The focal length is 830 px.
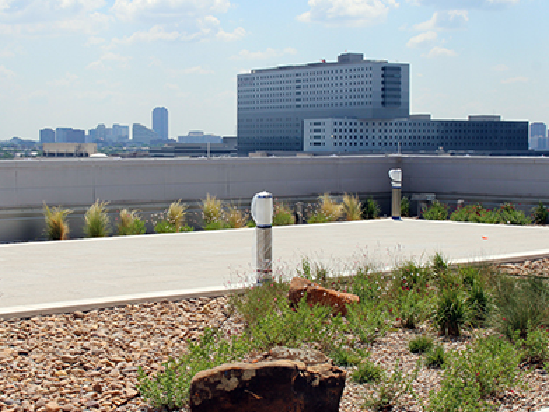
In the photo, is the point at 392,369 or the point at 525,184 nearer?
the point at 392,369

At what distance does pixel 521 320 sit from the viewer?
25.2 feet

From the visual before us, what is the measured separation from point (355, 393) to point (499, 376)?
41.7 inches

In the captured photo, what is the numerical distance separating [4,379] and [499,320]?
14.7 ft

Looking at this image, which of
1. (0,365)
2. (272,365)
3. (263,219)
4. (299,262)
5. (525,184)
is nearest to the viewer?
(272,365)

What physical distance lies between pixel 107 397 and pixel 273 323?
1.67 meters

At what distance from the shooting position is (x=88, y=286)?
32.2ft

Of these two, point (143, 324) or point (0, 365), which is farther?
point (143, 324)

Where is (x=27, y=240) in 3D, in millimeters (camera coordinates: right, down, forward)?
(-4969, 691, 16449)

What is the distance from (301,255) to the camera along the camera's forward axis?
12.8 meters

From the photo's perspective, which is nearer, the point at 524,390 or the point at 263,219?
the point at 524,390

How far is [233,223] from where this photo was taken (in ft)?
58.3

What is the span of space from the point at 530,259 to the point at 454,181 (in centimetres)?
987

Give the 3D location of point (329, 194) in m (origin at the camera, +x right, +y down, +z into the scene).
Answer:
(1.44, -0.31, 21.59)

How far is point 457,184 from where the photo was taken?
73.1ft

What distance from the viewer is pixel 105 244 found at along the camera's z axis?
14517mm

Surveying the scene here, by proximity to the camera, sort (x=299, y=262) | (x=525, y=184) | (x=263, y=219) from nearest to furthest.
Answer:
(x=263, y=219) < (x=299, y=262) < (x=525, y=184)

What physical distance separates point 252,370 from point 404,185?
18401mm

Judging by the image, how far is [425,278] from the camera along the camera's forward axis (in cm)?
964

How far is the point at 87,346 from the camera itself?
717cm

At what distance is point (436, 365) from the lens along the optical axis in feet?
22.7

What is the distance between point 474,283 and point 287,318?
103 inches

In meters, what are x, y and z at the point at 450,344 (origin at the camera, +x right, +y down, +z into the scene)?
(1.61, 1.26, 7.65)
